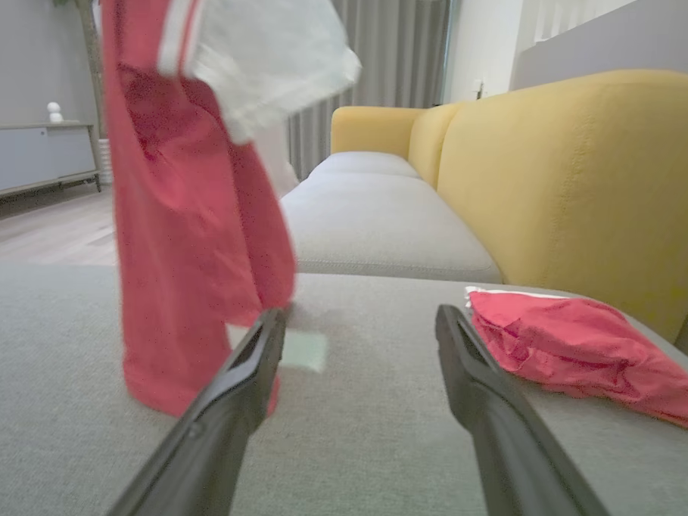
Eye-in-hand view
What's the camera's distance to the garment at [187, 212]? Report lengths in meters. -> About 0.208 meters
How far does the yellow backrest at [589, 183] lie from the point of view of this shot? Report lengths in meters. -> About 0.564 meters
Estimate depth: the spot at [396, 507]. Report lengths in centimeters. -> About 19.6 centimeters
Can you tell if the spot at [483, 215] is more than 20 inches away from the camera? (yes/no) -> Yes
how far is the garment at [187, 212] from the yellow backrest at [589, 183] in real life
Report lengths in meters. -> About 0.589 meters
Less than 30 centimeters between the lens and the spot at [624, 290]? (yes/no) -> No
